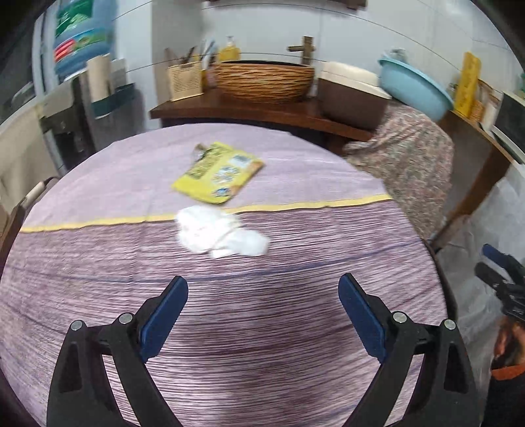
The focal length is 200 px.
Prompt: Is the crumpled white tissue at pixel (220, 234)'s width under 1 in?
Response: no

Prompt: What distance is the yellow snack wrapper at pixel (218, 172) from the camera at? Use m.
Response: 0.289 m

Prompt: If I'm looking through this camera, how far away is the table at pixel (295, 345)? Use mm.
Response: 151 mm

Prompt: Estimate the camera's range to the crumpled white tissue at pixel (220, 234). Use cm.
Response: 20.9 cm

